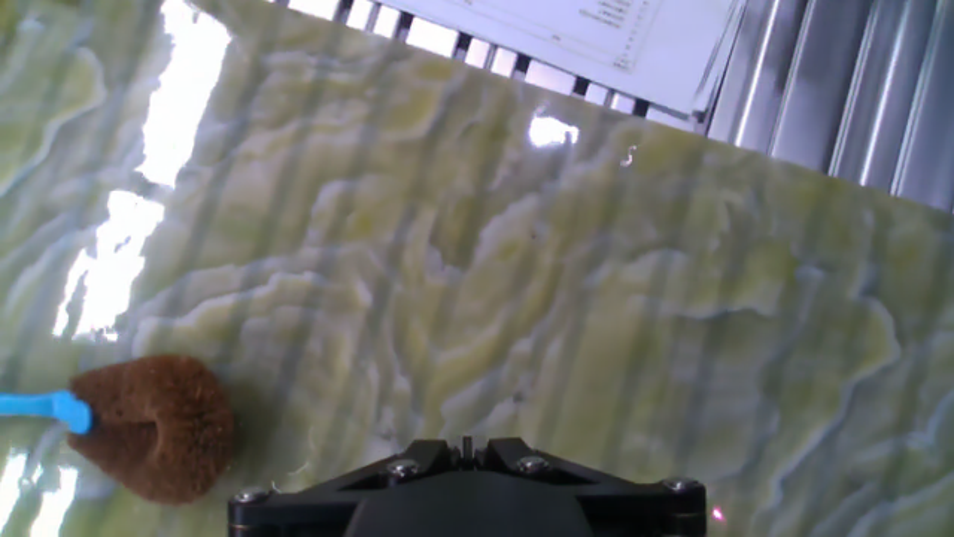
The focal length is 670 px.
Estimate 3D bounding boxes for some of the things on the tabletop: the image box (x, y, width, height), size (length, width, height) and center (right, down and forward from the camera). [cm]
1. brown scrub brush: [69, 355, 165, 149], [9.1, 7.7, 4.4], [-17.9, 9.0, 38.6] cm

